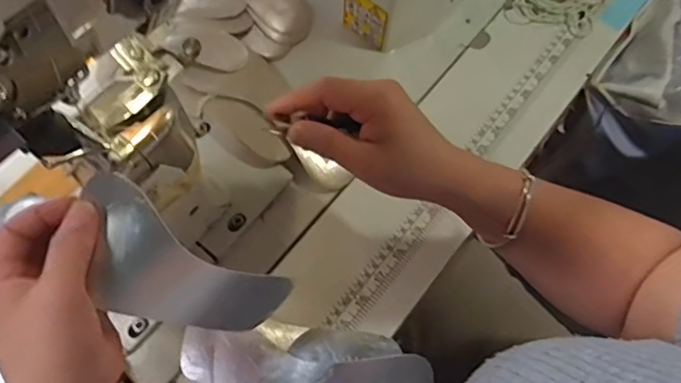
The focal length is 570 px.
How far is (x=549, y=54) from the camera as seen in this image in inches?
21.95

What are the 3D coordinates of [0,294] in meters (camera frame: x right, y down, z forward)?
(-0.178, 0.054, 0.302)

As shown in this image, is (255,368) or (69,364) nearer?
(69,364)

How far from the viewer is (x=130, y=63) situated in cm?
32.9

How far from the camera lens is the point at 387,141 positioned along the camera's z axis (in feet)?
1.189

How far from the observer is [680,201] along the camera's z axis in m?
1.380

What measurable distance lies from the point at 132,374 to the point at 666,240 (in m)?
0.414

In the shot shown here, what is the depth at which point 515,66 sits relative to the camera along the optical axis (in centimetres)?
56.2

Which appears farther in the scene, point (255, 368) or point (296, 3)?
point (296, 3)

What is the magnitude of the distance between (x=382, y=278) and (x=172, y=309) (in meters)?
0.189

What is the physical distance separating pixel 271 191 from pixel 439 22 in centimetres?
23.7

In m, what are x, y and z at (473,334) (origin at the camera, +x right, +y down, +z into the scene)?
(0.145, 0.156, 0.617)

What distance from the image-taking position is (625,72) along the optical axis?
0.535 metres

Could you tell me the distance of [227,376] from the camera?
1.454ft

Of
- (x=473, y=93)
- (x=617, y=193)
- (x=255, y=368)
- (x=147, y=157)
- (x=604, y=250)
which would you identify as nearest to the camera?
(x=147, y=157)

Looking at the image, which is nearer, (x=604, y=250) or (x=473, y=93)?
(x=604, y=250)

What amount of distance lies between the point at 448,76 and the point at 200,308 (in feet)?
1.152

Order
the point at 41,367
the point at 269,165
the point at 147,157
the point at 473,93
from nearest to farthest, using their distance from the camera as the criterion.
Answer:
the point at 41,367
the point at 147,157
the point at 269,165
the point at 473,93

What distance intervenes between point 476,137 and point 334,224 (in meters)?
0.154

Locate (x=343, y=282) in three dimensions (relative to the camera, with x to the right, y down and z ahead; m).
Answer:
(0.003, 0.076, 0.475)

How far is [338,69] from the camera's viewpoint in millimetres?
584

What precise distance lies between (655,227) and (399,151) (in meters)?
0.205

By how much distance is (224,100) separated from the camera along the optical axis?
51.3cm
